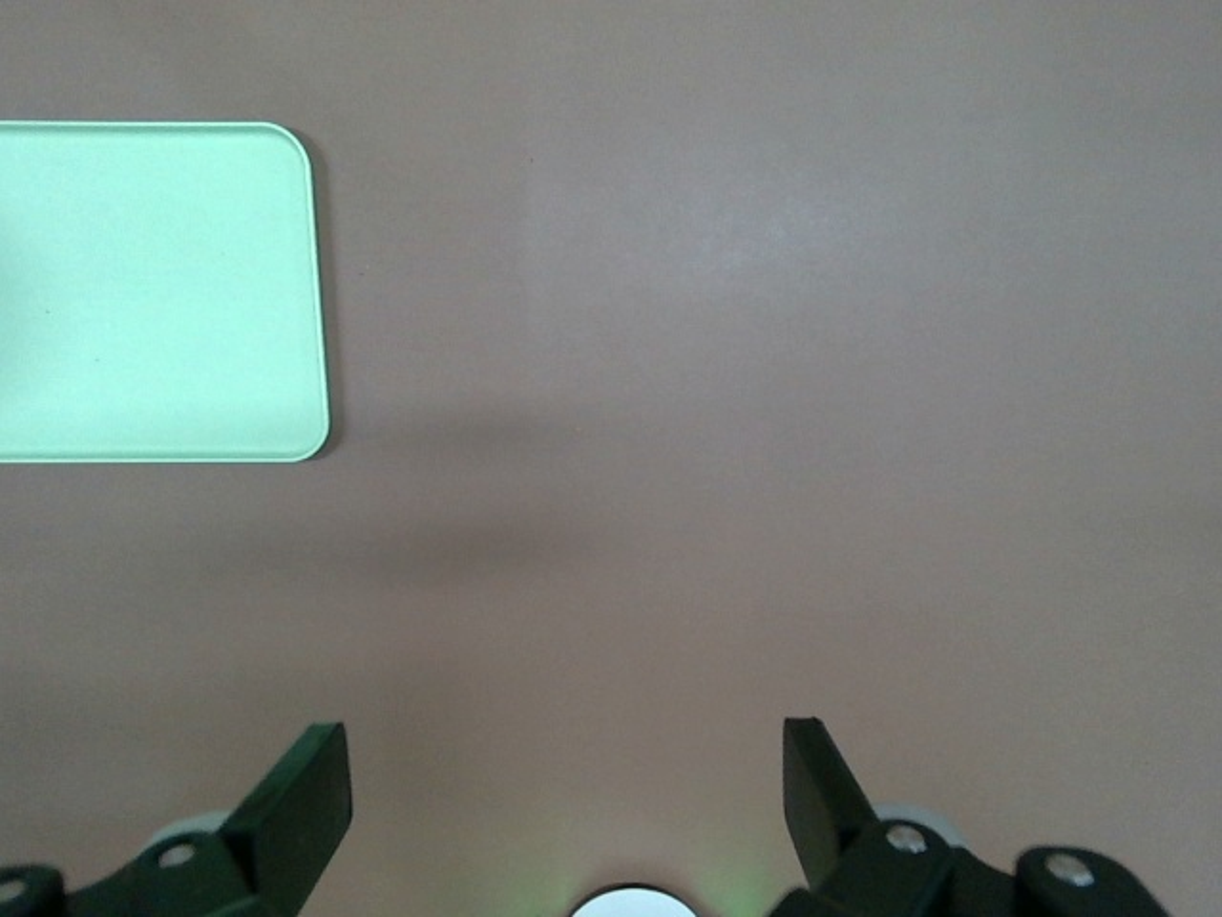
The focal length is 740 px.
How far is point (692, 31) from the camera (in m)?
0.560
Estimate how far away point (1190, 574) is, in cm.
64.6
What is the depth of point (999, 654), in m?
0.659
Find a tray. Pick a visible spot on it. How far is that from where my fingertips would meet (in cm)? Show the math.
Where the fingertips would meet: pixel (567, 730), depth: about 16.4 cm
Tray: pixel (155, 287), depth: about 59.1 cm
Ahead = object depth - fingertip depth = 59.1 - 16.4 = 42.7 cm
Right of the fingertips: about -36.1 cm
Down from the fingertips: about -20.0 cm
Distance = sqrt(ahead^2 + right^2 + down^2) = sqrt(42.7^2 + (-36.1)^2 + (-20.0)^2) = 59.4 cm
